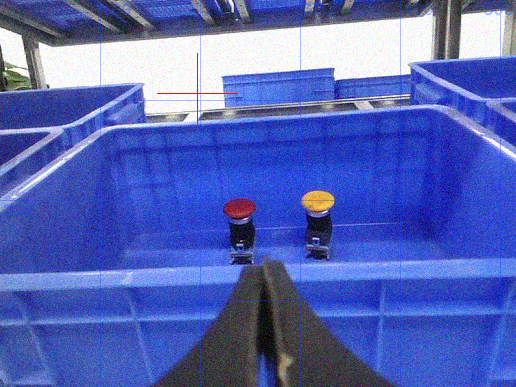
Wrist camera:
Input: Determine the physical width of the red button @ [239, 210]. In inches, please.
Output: 1.5 inches or so.
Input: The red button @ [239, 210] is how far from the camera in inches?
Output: The camera is 17.6 inches from the red button @ [239, 210].
